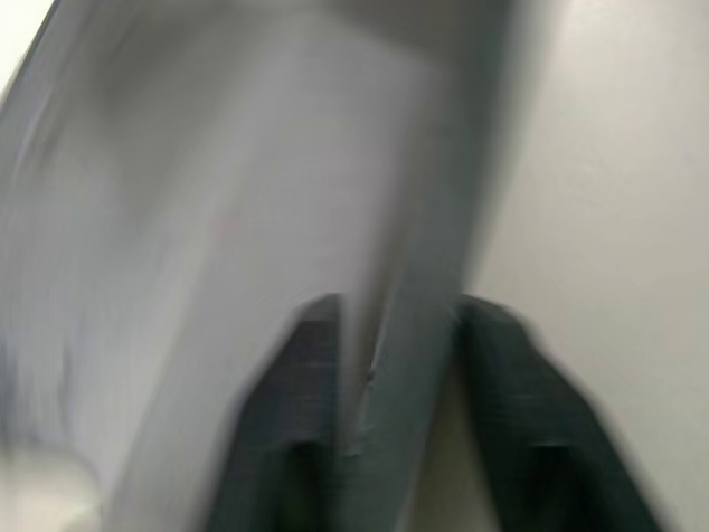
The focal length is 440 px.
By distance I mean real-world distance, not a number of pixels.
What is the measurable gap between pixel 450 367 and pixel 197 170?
9.9cm

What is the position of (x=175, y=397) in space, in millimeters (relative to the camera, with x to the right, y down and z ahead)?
(-48, 35, 117)

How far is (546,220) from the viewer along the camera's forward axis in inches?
3.87

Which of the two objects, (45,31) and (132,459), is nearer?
(132,459)

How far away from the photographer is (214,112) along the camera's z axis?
0.143m

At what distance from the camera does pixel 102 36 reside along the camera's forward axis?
6.13 inches

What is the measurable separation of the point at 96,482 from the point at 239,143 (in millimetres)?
103

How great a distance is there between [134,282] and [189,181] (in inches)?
1.36

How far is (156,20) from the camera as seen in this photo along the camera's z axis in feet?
0.513

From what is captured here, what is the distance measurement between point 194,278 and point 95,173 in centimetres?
5.4

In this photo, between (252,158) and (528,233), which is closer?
(528,233)

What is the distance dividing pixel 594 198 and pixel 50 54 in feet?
0.602

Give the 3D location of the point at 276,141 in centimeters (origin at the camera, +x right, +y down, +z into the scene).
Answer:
(-2.4, -3.8, 13.5)

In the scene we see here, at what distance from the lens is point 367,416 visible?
0.082 meters

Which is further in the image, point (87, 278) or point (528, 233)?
point (87, 278)

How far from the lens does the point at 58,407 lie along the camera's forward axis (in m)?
0.122

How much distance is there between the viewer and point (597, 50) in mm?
110

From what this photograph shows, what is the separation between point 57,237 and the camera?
13.9 centimetres

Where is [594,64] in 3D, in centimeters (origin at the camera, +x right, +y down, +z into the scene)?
(5.9, -5.0, 10.9)

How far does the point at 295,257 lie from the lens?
0.120m
